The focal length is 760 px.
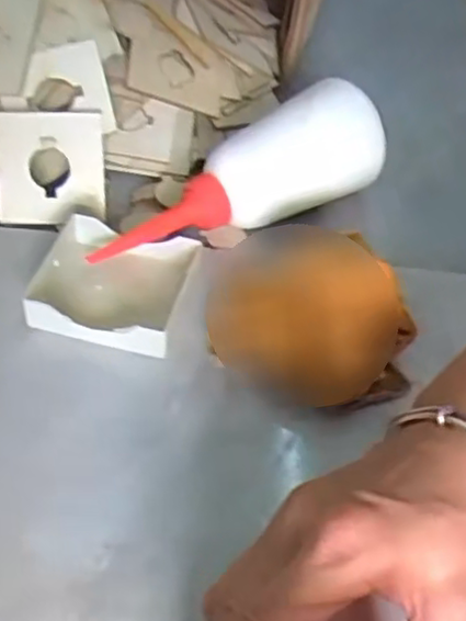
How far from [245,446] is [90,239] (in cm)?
15.6

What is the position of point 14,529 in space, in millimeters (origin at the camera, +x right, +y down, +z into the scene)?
(-90, 90, 303)

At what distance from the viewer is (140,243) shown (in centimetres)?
41.6

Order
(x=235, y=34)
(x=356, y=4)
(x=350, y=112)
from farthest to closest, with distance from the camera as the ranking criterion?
1. (x=356, y=4)
2. (x=235, y=34)
3. (x=350, y=112)

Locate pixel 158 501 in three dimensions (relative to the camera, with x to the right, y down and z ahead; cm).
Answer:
(-3.2, 8.1, 31.6)

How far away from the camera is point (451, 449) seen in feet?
0.865

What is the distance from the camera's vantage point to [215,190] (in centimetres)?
42.4

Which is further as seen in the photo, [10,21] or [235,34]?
[235,34]

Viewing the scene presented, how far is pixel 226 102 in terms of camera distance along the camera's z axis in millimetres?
510

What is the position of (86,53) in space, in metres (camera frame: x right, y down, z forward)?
(-0.088, -0.154, 0.461)

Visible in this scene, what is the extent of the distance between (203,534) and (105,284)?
0.506ft

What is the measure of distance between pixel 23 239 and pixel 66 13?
0.475 feet

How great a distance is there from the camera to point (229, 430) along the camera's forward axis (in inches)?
13.56

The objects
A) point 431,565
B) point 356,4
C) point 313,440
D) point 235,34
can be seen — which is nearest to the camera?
point 431,565

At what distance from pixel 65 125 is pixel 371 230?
0.641 feet

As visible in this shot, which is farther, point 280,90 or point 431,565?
point 280,90

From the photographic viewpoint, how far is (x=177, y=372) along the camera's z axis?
0.364 meters

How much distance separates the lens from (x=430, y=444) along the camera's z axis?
0.266 metres

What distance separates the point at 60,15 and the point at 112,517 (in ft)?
1.018

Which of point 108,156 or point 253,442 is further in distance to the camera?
point 108,156

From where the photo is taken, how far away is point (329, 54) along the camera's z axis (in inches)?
23.21

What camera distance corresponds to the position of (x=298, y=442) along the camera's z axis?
344 mm

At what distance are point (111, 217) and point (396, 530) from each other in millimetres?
285
